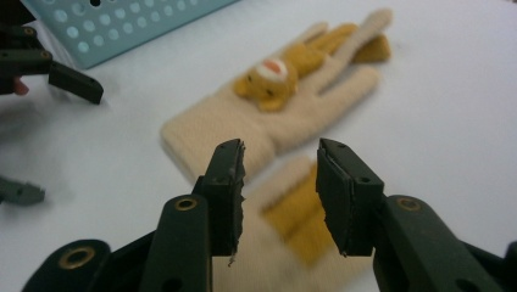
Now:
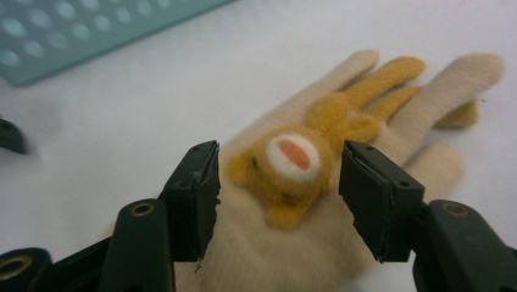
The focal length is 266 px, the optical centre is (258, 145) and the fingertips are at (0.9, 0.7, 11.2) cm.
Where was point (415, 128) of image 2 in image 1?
[344, 53]
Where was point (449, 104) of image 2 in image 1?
[363, 38]
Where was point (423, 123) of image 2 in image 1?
[349, 50]
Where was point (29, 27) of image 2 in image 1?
[98, 26]
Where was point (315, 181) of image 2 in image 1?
[285, 82]
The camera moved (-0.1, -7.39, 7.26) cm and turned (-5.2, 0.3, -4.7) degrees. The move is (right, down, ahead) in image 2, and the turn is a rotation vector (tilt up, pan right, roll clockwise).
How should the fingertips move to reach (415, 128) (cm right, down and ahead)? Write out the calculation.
Match in image 1: (344, 53)
Lens distortion: small
Without the rotation = (344, 53) rotated by (5.2, -0.3, 4.7) degrees = (354, 33)
Disparity in y = 33 - 128 = -95 px
Pixels from centre = 33 - 145 = -112 px
Depth = (focal length * move down - pixels from centre * move ahead) / disparity = (266 * (-7.39) - (-112) * 7.26) / (-95) = (-1965.74 - (-813.12)) / (-95) = -1152.62 / (-95) = 12.1 cm
Right of the camera = (x - centre x) * depth / focal length = (415 - 258) * 12.1 / 266 = 7.1 cm
Down from the camera = (y - centre y) * depth / focal length = (128 - 145) * 12.1 / 266 = -0.8 cm
Offset = (right, down, depth) - fingertips = (7.1, -0.8, 12.1) - (0.9, 0.7, 11.2) = (6.2, -1.5, 0.9) cm
Would closing now pinch that exact spot? no
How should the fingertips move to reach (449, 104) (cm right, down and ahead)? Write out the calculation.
Match in image 1: (363, 38)
Lens distortion: small
Without the rotation = (363, 38) rotated by (5.2, -0.3, 4.7) degrees = (375, 19)
Disparity in y = 19 - 104 = -85 px
Pixels from centre = 19 - 145 = -126 px
Depth = (focal length * move down - pixels from centre * move ahead) / disparity = (266 * (-7.39) - (-126) * 7.26) / (-85) = (-1965.74 - (-914.76)) / (-85) = -1050.98 / (-85) = 12.4 cm
Right of the camera = (x - centre x) * depth / focal length = (449 - 258) * 12.4 / 266 = 8.9 cm
Down from the camera = (y - centre y) * depth / focal length = (104 - 145) * 12.4 / 266 = -1.9 cm
Offset = (right, down, depth) - fingertips = (8.9, -1.9, 12.4) - (0.9, 0.7, 11.2) = (8.0, -2.6, 1.2) cm
Would closing now pinch that exact spot? no
